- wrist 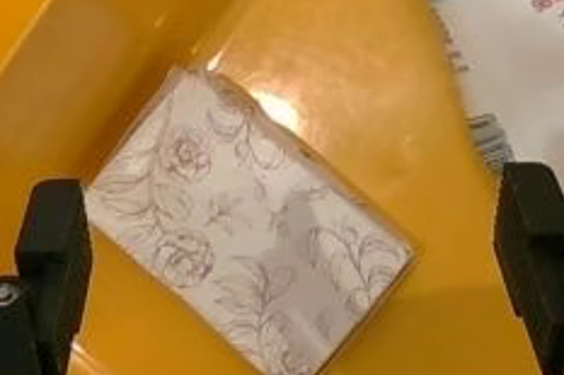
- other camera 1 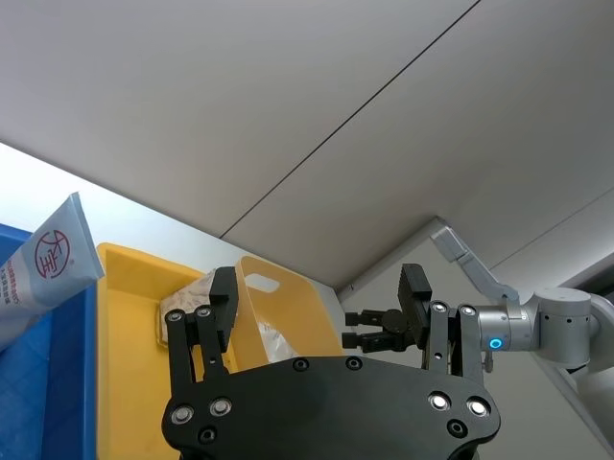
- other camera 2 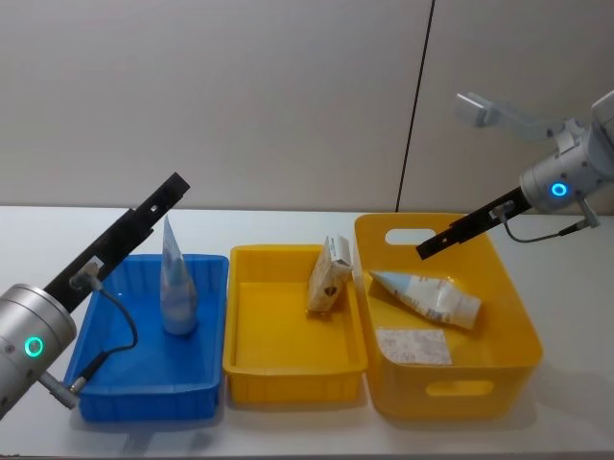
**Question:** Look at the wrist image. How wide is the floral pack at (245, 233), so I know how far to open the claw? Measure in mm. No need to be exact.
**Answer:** 65

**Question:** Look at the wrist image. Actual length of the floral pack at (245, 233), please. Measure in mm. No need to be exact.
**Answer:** 100

